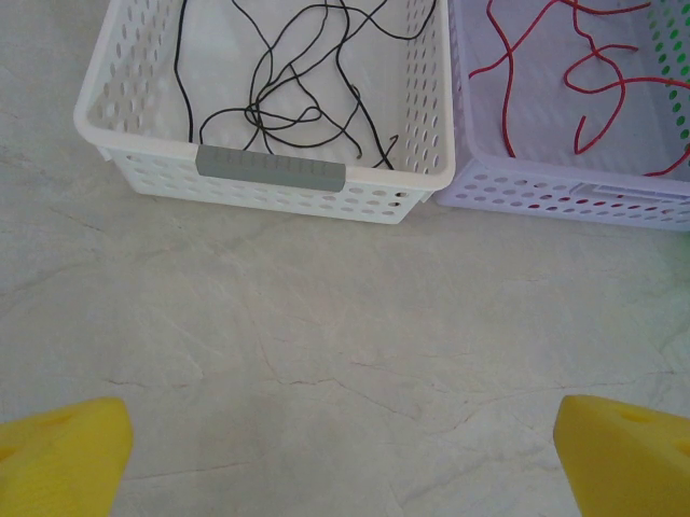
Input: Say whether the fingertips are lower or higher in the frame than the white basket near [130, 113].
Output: lower
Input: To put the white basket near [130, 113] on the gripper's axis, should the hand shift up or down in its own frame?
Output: up
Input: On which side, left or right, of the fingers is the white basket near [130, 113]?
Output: left
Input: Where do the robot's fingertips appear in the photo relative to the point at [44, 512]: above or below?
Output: above
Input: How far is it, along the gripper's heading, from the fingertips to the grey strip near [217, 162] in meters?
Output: 0.154
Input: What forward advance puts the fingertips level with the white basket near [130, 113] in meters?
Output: 0.222
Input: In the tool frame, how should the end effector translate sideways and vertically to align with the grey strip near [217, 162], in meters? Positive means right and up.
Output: -0.064, 0.021
